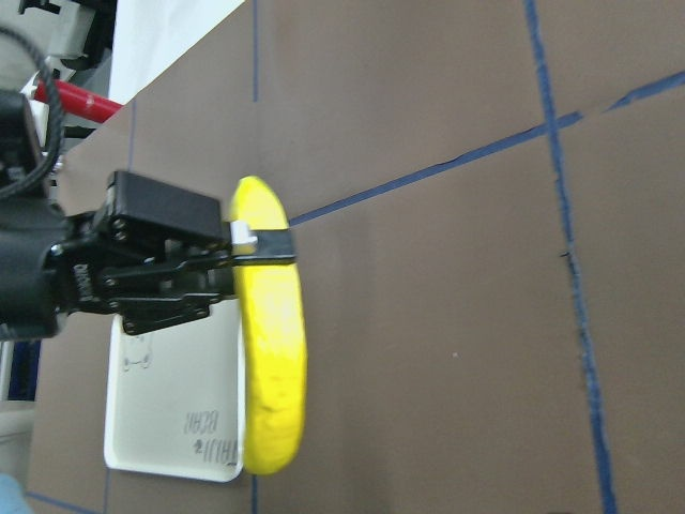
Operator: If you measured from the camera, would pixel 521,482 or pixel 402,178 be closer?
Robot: pixel 521,482
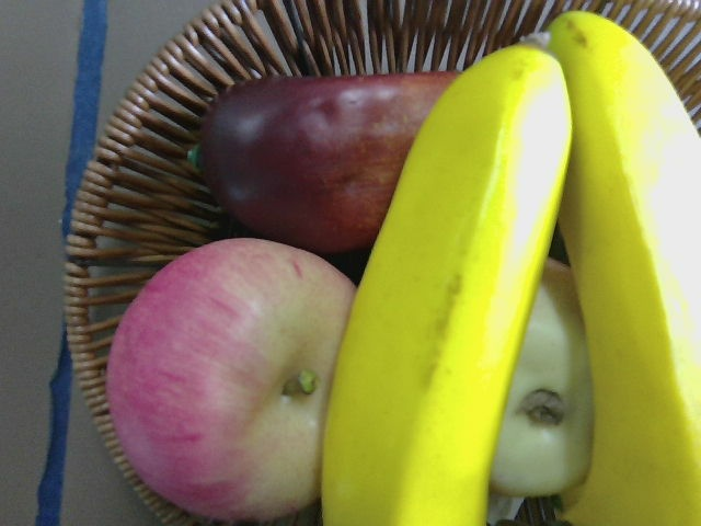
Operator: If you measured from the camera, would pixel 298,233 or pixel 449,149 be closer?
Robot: pixel 449,149
